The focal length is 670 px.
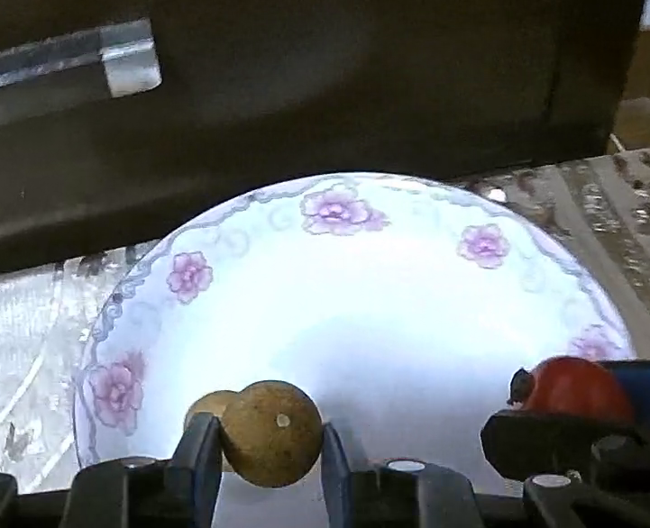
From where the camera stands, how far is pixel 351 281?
25.5 centimetres

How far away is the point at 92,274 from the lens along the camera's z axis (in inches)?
10.36

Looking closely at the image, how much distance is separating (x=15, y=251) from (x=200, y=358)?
4.10 inches

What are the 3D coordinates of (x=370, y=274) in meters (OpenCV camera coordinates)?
(0.017, 0.004, 0.256)

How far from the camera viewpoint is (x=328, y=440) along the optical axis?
0.440ft

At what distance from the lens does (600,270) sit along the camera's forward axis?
0.270 m

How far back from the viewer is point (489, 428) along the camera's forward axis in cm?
16.4

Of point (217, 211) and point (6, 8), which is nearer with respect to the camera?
point (6, 8)

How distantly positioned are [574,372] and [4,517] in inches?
5.40

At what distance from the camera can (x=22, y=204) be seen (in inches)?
9.97

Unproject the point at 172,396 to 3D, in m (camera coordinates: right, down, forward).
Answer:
(-0.051, 0.045, 0.221)

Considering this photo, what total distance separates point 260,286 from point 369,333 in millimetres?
45

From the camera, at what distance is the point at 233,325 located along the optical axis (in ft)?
0.795

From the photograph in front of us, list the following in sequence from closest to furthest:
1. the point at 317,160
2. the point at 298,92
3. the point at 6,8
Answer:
the point at 6,8, the point at 298,92, the point at 317,160

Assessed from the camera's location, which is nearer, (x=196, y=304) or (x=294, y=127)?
(x=196, y=304)

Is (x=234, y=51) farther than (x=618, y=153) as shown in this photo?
No

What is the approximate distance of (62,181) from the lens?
9.90 inches

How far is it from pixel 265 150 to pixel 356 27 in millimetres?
63

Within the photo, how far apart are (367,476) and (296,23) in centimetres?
17.9

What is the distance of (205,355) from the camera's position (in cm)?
23.4

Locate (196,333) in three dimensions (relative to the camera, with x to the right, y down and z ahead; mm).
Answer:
(-46, 25, 238)

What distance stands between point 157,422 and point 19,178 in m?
0.113

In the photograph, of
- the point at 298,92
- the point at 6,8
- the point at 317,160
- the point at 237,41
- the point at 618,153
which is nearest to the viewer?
the point at 6,8
